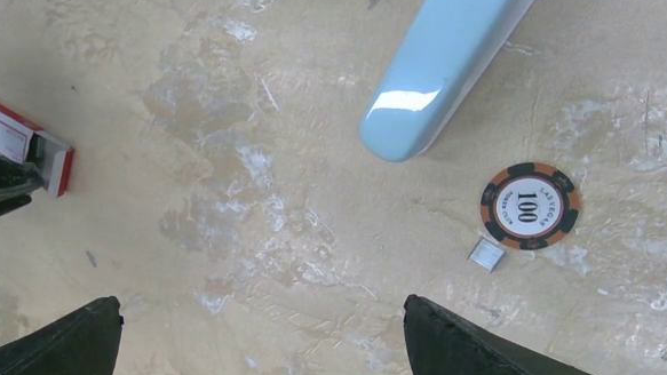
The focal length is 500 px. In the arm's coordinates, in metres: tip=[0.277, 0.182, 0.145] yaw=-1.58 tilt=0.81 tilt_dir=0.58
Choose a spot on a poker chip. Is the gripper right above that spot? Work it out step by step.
Poker chip: at (531, 199)
Where the gripper would land: (389, 259)
Error right in the picture: about 0.066 m
Error up in the picture: about 0.036 m
Picture right, in the arm's axes = (cos(yaw), sin(yaw)) = (cos(-1.58), sin(-1.58)) = (-0.009, -1.000)
Picture up, in the arm's axes = (-sin(yaw), cos(yaw)) = (1.000, -0.009)
Move = error right * picture right + error up * picture up = 0.066 * (-0.009, -1.000) + 0.036 * (1.000, -0.009) = (0.035, -0.066) m
Target = tip + move = (0.277, 0.182) + (0.035, -0.066) = (0.312, 0.116) m
Length of the move = sqrt(0.035^2 + (-0.066)^2) = 0.075 m
Lined up (within 0.02 m)? 0.075 >= 0.02, so no
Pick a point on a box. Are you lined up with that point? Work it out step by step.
Box: at (9, 136)
Where the gripper would land: (389, 259)
Error right in the picture: about -0.290 m
Error up in the picture: about 0.071 m
Picture right, in the arm's axes = (cos(yaw), sin(yaw)) = (cos(-1.58), sin(-1.58)) = (-0.009, -1.000)
Picture up, in the arm's axes = (-sin(yaw), cos(yaw)) = (1.000, -0.009)
Move = error right * picture right + error up * picture up = -0.290 * (-0.009, -1.000) + 0.071 * (1.000, -0.009) = (0.074, 0.289) m
Target = tip + move = (0.277, 0.182) + (0.074, 0.289) = (0.351, 0.471) m
Length of the move = sqrt(0.074^2 + 0.289^2) = 0.298 m
Lined up (within 0.02 m)? 0.298 >= 0.02, so no
